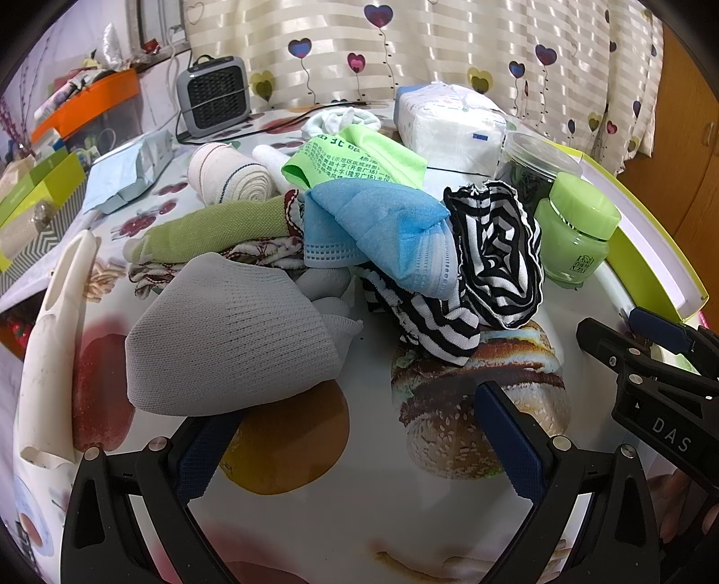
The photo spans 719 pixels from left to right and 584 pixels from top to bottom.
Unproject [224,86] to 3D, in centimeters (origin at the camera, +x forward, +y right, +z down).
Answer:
(29.6, -21.1, -34.5)

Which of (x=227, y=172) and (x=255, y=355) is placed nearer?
(x=255, y=355)

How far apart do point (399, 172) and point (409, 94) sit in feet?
0.50

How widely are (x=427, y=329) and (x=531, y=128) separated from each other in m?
0.55

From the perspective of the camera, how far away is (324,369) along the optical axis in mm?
89

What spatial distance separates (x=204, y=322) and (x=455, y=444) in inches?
4.04

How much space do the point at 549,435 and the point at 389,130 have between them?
35.6 cm

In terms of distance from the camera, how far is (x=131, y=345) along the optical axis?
6.0cm

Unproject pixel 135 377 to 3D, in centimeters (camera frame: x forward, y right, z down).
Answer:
(6.1, -6.6, 2.2)

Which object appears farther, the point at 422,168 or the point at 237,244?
the point at 422,168

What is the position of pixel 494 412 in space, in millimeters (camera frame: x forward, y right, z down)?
(89, 50, 40)

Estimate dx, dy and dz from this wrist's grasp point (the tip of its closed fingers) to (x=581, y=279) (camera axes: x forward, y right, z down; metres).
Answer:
(0.011, 0.151, -0.052)

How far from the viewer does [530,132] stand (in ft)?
1.20

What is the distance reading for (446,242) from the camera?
0.10 meters

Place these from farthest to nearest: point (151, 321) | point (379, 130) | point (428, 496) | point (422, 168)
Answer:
1. point (379, 130)
2. point (422, 168)
3. point (428, 496)
4. point (151, 321)

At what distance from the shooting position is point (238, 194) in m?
0.16

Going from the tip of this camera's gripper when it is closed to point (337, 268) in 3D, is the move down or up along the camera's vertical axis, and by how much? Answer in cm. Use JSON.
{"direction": "up", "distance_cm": 4.8}

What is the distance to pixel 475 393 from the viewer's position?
10.7 centimetres

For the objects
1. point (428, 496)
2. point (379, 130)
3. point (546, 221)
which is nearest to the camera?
point (428, 496)

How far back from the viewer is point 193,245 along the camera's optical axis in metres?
0.10

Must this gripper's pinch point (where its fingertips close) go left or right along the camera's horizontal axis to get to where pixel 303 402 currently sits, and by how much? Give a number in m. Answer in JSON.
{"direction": "left", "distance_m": 0.023}

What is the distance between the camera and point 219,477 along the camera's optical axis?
8.8 centimetres

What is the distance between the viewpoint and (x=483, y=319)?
0.12 meters

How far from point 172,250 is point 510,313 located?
0.16 meters

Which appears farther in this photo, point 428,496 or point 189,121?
point 189,121

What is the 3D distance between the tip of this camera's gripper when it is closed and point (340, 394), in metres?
0.02

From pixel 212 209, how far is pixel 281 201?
0.100 feet
